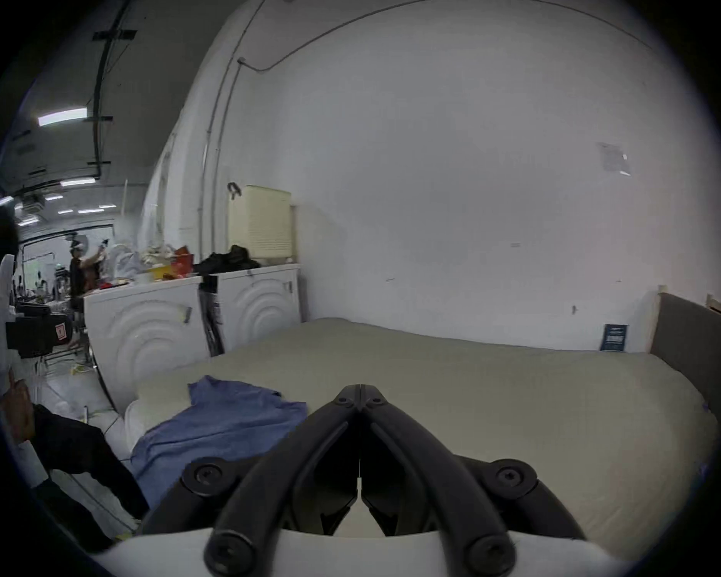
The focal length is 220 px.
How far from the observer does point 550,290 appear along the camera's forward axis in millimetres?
761

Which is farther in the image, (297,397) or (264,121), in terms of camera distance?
(264,121)

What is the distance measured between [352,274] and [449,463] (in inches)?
49.63

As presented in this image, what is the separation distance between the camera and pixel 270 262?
1.302 m

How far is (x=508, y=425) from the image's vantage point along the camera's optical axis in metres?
0.381

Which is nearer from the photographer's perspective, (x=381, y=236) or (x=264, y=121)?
(x=381, y=236)

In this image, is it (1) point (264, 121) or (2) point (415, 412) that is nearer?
(2) point (415, 412)

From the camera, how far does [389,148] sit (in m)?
1.059

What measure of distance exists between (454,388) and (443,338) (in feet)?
1.440

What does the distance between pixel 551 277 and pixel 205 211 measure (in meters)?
2.389

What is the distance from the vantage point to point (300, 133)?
4.461 feet

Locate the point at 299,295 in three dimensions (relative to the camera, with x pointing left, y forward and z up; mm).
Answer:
(441, 1555, -49)

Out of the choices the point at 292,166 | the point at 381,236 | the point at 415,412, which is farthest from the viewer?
the point at 292,166

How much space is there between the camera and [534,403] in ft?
1.406

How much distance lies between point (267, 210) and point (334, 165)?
0.513 m

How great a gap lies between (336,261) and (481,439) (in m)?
1.183

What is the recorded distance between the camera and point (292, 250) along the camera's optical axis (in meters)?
1.452

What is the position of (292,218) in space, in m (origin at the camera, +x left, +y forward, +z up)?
(0.490, 1.490, 0.503)

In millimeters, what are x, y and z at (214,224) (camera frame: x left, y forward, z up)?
(1261, 1572, 551)

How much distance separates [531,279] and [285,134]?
1948 mm

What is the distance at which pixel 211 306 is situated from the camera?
3.040ft

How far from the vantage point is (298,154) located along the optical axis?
139.2 cm

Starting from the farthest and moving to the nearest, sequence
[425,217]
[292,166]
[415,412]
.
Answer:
[292,166]
[425,217]
[415,412]
